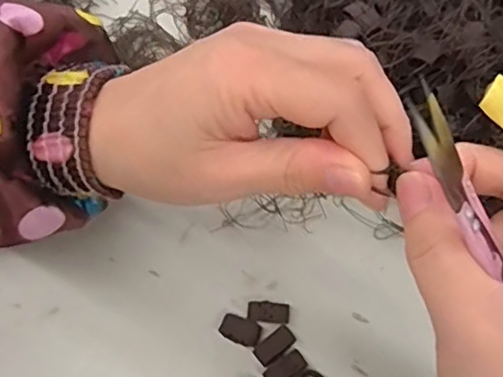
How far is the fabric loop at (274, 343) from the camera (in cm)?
28.3
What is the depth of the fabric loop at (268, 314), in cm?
28.9
